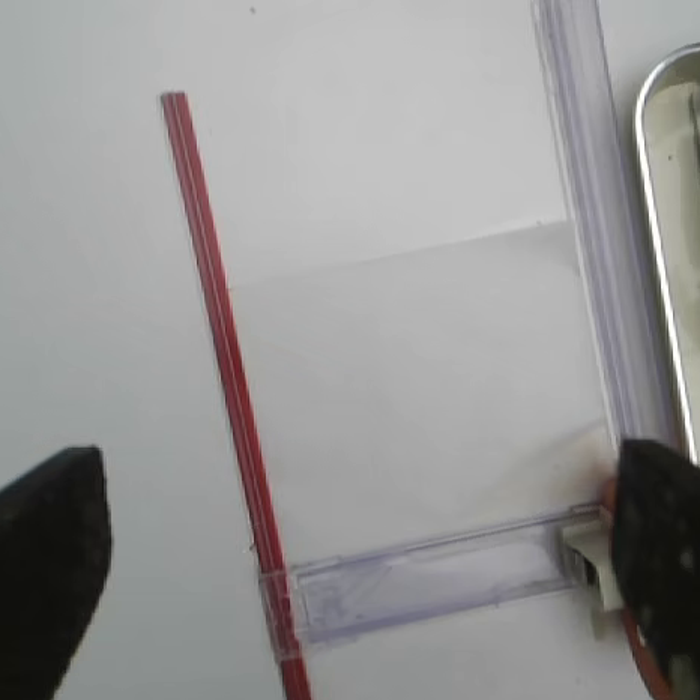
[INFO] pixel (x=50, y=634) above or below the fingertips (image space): below
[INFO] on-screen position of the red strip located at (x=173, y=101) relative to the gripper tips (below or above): above
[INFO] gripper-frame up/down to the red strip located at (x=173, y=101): up by 2 in
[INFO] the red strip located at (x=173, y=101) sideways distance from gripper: left by 3 in
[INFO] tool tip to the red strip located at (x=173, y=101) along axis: 9 in
